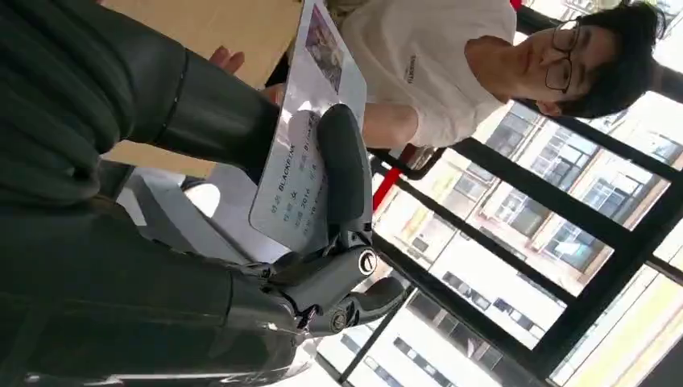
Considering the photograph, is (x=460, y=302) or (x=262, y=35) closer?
(x=262, y=35)

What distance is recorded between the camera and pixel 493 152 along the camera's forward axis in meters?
3.251

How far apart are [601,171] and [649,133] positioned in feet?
1.487

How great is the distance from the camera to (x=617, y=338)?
289.6cm

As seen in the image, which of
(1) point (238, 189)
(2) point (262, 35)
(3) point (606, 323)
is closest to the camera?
(2) point (262, 35)

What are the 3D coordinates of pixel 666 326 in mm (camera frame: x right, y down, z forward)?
(2624, 1060, 2798)

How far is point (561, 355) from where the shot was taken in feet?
9.516

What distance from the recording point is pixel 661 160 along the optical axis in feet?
9.215

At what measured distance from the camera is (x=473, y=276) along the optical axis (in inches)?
130.23

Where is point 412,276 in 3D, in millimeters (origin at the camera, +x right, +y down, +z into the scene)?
(687, 788, 3390)

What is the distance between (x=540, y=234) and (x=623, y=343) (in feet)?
3.518

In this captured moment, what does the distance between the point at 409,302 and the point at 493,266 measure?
903 mm

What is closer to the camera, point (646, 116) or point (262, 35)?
point (262, 35)

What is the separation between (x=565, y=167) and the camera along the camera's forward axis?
120.60 inches

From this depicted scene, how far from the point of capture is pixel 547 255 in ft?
10.152

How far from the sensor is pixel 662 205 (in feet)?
9.085

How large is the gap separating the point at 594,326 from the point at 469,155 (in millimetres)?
1817

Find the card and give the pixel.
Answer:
(310, 137)
